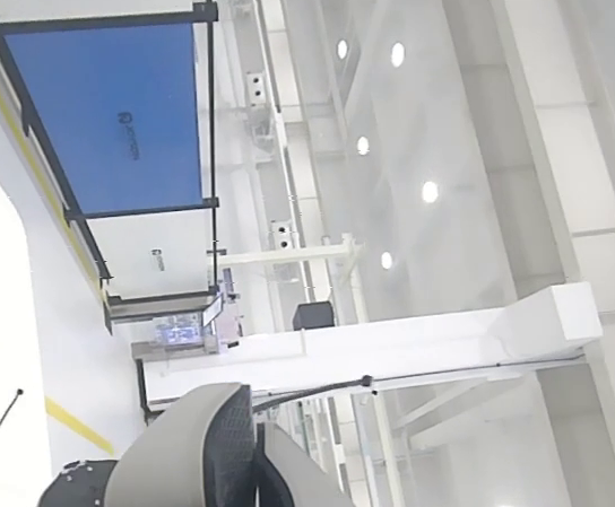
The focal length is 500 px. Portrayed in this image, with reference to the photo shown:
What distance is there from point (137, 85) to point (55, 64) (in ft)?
0.916

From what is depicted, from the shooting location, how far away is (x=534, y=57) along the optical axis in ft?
14.142

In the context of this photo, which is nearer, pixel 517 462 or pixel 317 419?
pixel 517 462

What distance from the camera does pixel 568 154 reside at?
13.205 ft

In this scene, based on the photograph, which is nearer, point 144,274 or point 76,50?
point 76,50

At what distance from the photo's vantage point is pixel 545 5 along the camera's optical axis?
4514 mm

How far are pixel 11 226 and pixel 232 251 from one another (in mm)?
4277

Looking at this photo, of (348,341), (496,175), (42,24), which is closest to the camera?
(42,24)

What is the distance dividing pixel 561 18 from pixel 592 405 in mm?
2773

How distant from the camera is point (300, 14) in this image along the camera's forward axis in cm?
609.5

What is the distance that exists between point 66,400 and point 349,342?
2.152m

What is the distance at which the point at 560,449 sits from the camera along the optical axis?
3418 millimetres

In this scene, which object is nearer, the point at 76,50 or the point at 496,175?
the point at 76,50

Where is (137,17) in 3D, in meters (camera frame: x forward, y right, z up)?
(1.894, -0.575, 0.715)

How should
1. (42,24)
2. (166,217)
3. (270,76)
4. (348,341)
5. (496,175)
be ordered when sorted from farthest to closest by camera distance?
(270,76) > (496,175) > (348,341) > (166,217) > (42,24)

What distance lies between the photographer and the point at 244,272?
4790 millimetres

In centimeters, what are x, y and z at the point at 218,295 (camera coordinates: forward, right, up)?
(326.9, -58.2, -30.5)

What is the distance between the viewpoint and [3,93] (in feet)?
6.540

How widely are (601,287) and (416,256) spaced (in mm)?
1533

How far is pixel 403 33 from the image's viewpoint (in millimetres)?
5177

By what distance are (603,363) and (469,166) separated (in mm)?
1816

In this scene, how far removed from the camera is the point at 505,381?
3.948m

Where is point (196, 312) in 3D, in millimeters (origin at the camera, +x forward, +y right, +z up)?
(3373, -761, -427)
